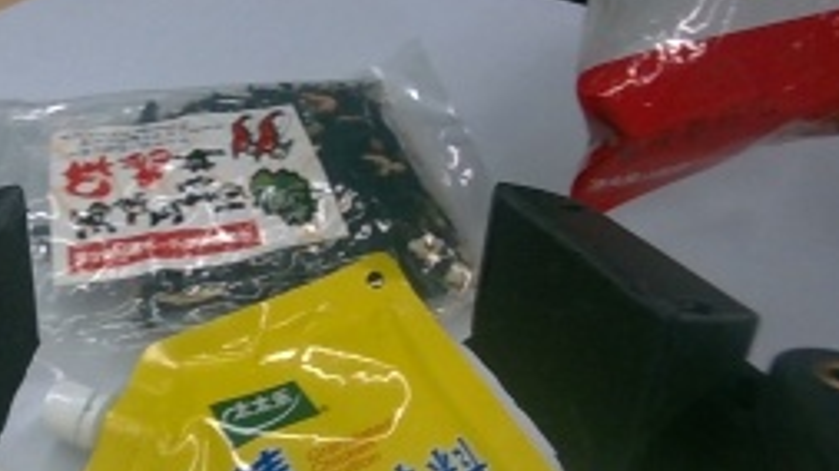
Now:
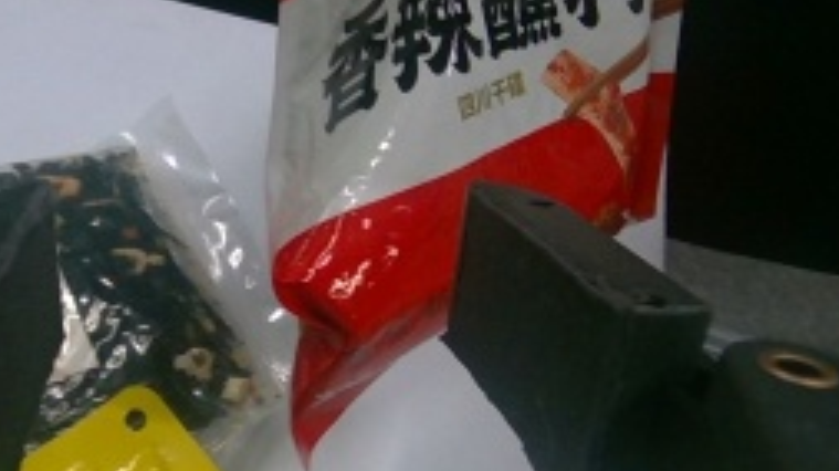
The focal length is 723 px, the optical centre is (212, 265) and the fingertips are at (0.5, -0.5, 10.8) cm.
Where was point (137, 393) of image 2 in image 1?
[379, 259]
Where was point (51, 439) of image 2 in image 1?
[305, 284]
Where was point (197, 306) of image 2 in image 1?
[430, 207]
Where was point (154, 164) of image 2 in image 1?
[398, 95]
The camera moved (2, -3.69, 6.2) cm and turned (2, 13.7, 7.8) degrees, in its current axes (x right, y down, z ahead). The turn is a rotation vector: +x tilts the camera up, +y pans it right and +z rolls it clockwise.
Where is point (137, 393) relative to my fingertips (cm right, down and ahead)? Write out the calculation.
Match in image 1: (379, 259)
Lens distortion: small
Corrected for the turn = (379, 259) rotated by (-2, -13.7, -7.8) degrees = (203, 274)
Disparity in y = 274 − 393 = -119 px
Pixels from centre = 274 − 265 = 9 px
Depth = (focal length × move down − pixels from centre × move ahead) ÷ disparity = (723 × (-3.69) − 9 × 6.2) ÷ (-119) = (-2667.87 − 55.8) ÷ (-119) = -2723.67 ÷ (-119) = 22.9 cm
Right of the camera = (x − centre x) × depth ÷ focal length = (137 − 212) × 22.9 ÷ 723 = -2.4 cm
Down from the camera = (y − centre y) × depth ÷ focal length = (393 − 265) × 22.9 ÷ 723 = 4.1 cm
From the fingertips = (right, down, depth) − fingertips = (-2.4, 4.1, 22.9) − (0.5, -0.5, 10.8) = (-2.9, 4.6, 12.1) cm
Would closing now pinch that exact spot? no
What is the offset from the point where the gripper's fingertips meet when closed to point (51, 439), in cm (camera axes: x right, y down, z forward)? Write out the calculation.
Match in image 1: (305, 284)
Lens distortion: small
Corrected for the turn = (305, 284) rotated by (-2, -13.7, -7.8) degrees = (135, 308)
Disparity in y = 308 − 439 = -131 px
Pixels from centre = 308 − 265 = 43 px
Depth = (focal length × move down − pixels from centre × move ahead) ÷ disparity = (723 × (-3.69) − 43 × 6.2) ÷ (-131) = (-2667.87 − 266.6) ÷ (-131) = -2934.47 ÷ (-131) = 22.4 cm
Right of the camera = (x − centre x) × depth ÷ focal length = (51 − 212) × 22.4 ÷ 723 = -5.0 cm
Down from the camera = (y − centre y) × depth ÷ focal length = (439 − 265) × 22.4 ÷ 723 = 5.4 cm
From the fingertips = (right, down, depth) − fingertips = (-5.0, 5.4, 22.4) − (0.5, -0.5, 10.8) = (-5.5, 5.9, 11.6) cm
Would closing now pinch that exact spot? no
